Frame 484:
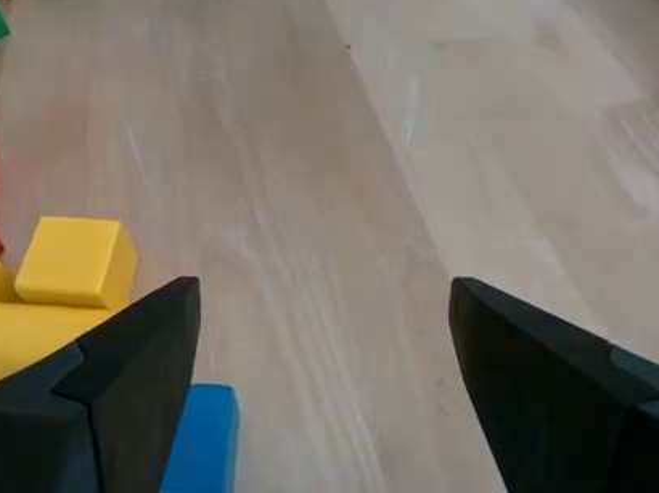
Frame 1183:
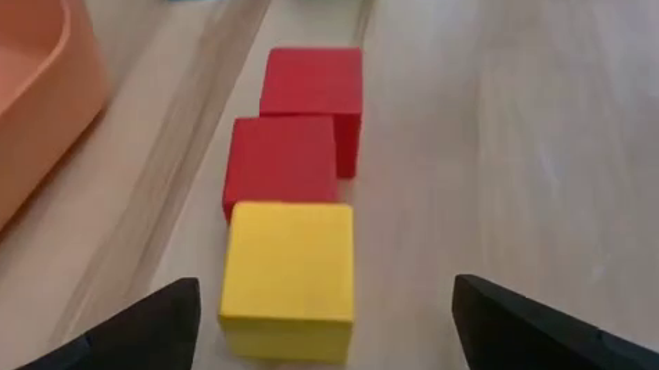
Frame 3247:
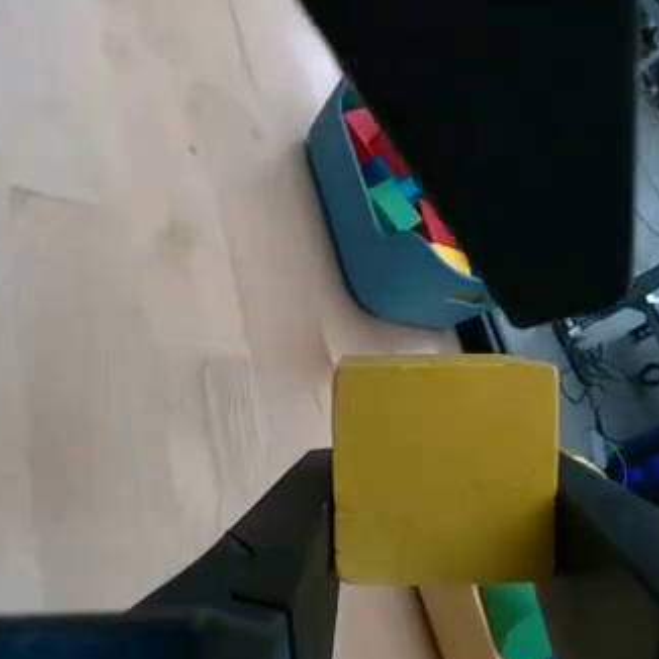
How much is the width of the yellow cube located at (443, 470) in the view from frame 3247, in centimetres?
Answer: around 3.0 centimetres
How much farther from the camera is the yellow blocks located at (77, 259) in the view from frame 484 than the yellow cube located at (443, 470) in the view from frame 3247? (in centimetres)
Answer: 9.0 centimetres
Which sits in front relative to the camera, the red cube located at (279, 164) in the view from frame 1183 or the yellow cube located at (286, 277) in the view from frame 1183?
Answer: the yellow cube
